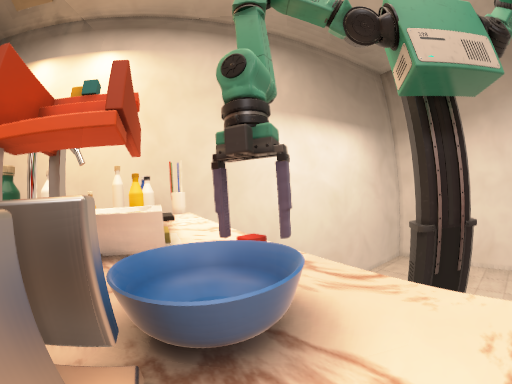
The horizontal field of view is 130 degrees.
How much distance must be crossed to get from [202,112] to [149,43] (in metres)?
0.785

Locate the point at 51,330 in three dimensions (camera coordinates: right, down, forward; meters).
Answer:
(-0.067, 0.046, 0.042)

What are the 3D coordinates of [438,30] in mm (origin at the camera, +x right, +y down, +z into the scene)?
(373, -330, 265)

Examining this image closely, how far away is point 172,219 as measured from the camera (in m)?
0.891

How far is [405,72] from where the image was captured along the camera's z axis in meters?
0.353

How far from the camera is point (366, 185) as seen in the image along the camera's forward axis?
7.566 feet

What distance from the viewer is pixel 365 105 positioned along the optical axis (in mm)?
2399

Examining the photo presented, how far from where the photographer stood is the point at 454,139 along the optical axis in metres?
0.411

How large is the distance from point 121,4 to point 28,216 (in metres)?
2.152

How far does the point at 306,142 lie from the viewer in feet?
6.470

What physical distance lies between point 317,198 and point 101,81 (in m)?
2.062

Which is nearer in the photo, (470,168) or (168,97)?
(168,97)

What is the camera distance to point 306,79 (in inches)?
79.65

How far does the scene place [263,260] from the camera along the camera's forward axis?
17.5cm

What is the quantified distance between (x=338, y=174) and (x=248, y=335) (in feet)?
7.235

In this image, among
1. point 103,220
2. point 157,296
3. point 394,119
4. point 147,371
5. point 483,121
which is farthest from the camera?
point 394,119

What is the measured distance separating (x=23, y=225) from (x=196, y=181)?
5.115 feet

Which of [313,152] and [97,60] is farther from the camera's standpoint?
[313,152]

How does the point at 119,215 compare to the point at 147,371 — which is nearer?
the point at 147,371

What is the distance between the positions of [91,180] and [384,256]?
311.9cm

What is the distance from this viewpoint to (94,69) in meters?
1.229

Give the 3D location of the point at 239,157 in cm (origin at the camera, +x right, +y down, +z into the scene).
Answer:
(-2.3, -4.8, 30.9)

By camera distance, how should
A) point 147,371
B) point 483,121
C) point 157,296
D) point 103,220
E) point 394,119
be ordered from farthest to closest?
point 394,119
point 483,121
point 103,220
point 157,296
point 147,371
